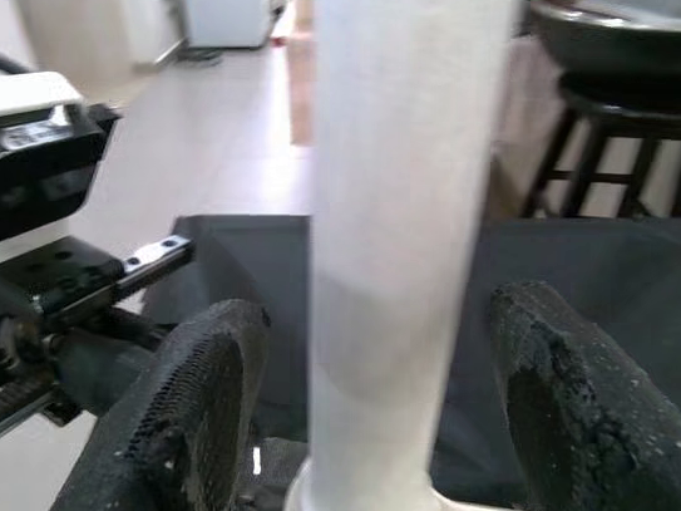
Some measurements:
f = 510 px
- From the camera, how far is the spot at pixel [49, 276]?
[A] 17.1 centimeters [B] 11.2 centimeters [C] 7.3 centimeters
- [A] 17.1 centimeters
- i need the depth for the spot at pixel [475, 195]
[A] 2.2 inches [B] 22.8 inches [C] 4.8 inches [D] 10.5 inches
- [C] 4.8 inches
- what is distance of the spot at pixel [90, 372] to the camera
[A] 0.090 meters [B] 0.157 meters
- [B] 0.157 meters
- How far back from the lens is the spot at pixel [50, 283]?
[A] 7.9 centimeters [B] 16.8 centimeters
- [B] 16.8 centimeters
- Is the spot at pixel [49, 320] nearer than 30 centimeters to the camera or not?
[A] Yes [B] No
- [A] Yes
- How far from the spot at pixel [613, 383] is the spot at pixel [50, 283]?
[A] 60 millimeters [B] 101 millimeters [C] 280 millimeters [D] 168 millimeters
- [D] 168 millimeters
